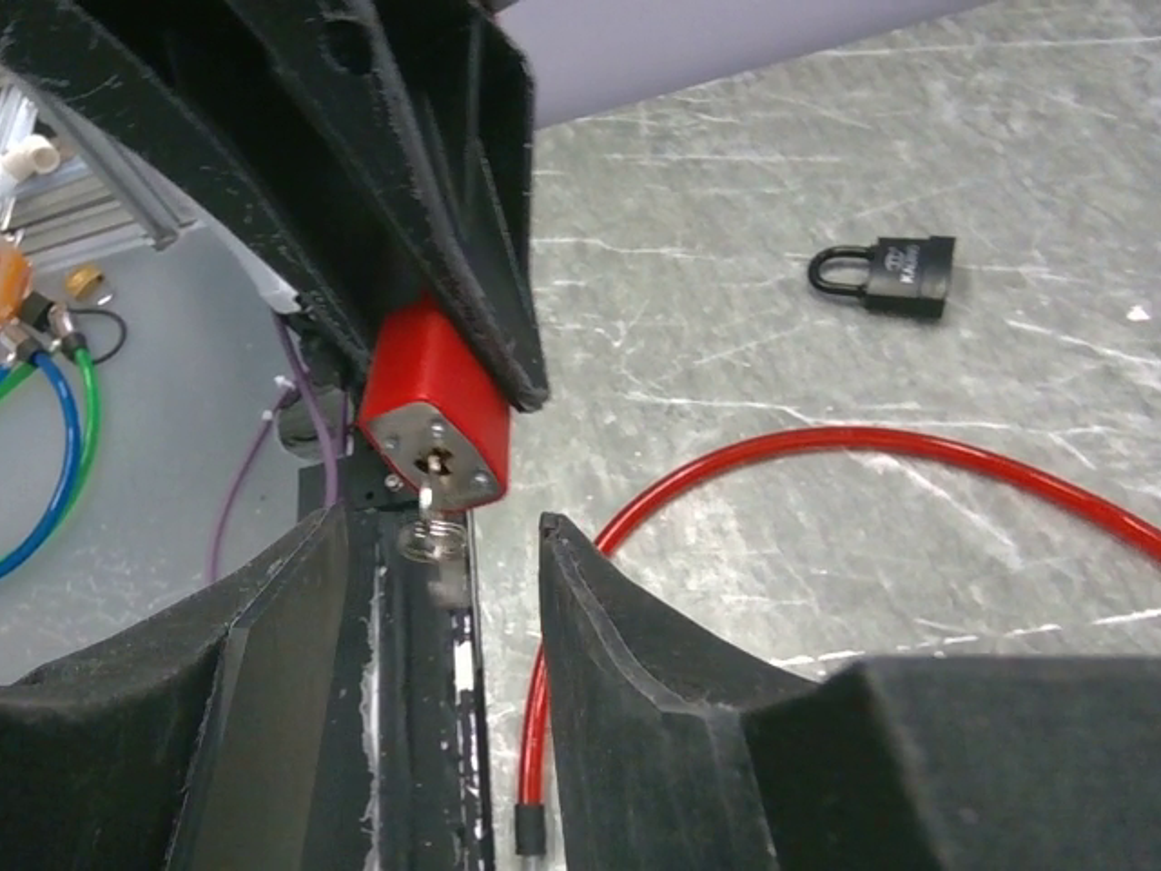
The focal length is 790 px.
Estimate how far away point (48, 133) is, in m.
1.02
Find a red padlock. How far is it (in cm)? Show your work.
Pixel: (434, 418)
Endpoints: (379, 338), (494, 499)
Apparent size = √((494 - 379)² + (499 - 338)²) = 198 px
Real size ≈ 3.9 cm
Distance from the camera = focal length × real size / apparent size = 790 × 3.9 / 198 = 15.6 cm
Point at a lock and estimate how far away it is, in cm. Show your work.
Pixel: (909, 264)
Endpoints: (882, 238), (882, 313)
Apparent size = 313 - 238 = 75 px
Real size ≈ 5.1 cm
Distance from the camera = focal length × real size / apparent size = 790 × 5.1 / 75 = 53.7 cm
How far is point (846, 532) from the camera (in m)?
0.47
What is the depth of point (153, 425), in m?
0.67
